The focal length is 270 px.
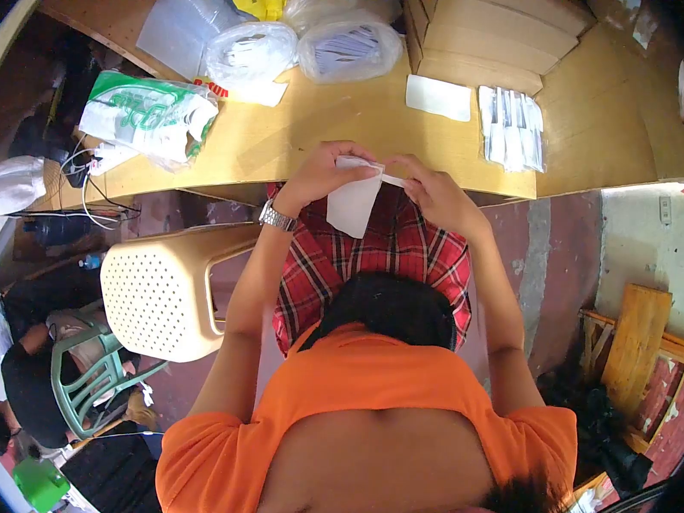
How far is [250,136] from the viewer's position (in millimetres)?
438

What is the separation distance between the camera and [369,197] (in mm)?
364

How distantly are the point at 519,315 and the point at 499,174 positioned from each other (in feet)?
0.864

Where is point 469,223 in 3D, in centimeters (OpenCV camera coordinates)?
(15.3, -4.0, 29.0)

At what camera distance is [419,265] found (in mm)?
457

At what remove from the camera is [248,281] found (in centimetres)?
33.1

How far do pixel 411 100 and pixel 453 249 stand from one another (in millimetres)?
290

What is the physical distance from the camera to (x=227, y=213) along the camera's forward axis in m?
1.007

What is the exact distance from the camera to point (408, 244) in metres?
0.476

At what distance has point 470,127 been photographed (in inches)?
16.32

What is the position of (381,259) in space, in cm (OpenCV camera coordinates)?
(7.0, 0.5, 46.4)

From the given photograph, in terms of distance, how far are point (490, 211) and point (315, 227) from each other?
0.834 metres

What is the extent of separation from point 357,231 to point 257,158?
232 millimetres

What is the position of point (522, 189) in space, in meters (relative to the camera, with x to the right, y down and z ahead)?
(0.359, -0.132, 0.420)

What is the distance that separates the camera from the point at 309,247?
19.07 inches

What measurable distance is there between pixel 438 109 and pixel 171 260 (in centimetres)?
57.9

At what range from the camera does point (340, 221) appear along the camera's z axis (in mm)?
401
